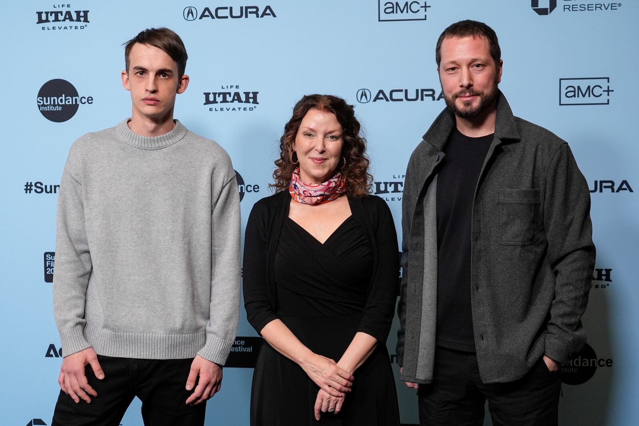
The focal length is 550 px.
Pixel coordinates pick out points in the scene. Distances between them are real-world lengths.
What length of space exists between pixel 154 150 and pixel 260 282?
0.52 metres

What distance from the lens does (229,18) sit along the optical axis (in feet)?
8.68

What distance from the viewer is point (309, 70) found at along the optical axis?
8.62ft

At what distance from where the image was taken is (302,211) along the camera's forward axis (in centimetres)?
174

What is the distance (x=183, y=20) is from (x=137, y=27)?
245mm

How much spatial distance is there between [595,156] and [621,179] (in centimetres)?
15

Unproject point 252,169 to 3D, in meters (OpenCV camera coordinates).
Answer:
(-0.33, -0.22, 2.67)

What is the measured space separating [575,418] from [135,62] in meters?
2.41

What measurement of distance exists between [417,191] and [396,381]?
1.28m

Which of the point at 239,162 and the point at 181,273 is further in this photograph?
the point at 239,162

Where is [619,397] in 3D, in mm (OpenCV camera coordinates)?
(1374, 846, 2500)

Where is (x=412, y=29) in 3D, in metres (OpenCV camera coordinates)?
(0.44, -0.86, 2.56)

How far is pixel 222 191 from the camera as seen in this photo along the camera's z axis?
67.7 inches

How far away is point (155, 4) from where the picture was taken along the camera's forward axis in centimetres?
268

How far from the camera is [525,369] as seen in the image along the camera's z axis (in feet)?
5.03

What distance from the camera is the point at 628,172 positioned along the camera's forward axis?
2459 mm

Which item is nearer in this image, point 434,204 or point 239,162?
point 434,204

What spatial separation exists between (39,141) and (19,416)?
1417 millimetres

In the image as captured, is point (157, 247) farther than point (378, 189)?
No

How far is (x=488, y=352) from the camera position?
5.07ft

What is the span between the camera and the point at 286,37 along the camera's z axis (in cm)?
263
